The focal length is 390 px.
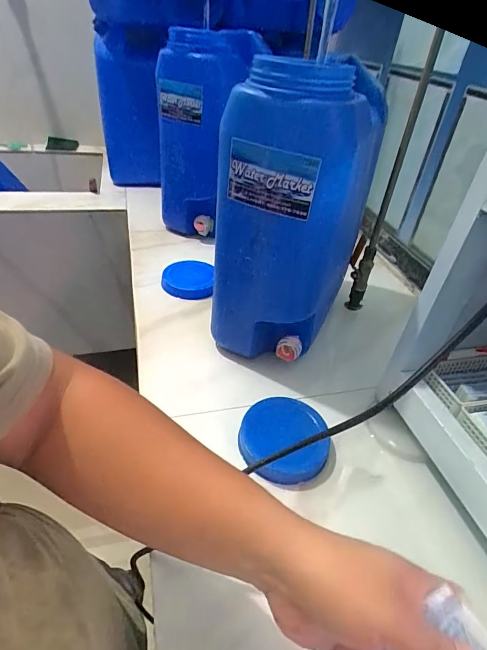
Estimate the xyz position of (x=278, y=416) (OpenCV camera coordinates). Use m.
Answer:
(0.048, 0.126, 0.540)

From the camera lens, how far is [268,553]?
260 millimetres

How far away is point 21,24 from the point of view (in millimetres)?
1172

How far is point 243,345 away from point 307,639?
1.388 feet

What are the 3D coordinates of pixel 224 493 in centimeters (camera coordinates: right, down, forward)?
(-1.3, 11.9, 27.7)

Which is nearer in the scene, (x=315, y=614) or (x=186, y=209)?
(x=315, y=614)

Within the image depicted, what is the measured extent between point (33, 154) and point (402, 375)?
1433 millimetres

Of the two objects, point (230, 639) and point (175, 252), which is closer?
point (230, 639)

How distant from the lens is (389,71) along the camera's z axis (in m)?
0.919

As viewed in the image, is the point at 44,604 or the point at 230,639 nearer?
the point at 44,604

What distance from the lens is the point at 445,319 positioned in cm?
49.4

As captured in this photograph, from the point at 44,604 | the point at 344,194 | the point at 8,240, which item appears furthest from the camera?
the point at 8,240

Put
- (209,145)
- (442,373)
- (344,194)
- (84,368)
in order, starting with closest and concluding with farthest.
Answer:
(84,368) → (344,194) → (442,373) → (209,145)

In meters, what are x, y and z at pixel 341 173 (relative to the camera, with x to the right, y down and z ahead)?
(0.118, -0.182, 0.466)

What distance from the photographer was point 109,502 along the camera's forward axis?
286mm

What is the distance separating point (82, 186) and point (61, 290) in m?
0.502

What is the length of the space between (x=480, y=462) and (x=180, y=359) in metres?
0.442

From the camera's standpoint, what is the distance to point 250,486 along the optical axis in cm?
28.5

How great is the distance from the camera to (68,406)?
0.953 ft

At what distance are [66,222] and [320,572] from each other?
3.481ft

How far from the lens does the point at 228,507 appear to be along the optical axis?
0.895 ft

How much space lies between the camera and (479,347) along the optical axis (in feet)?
1.861

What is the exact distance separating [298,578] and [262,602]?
174 mm
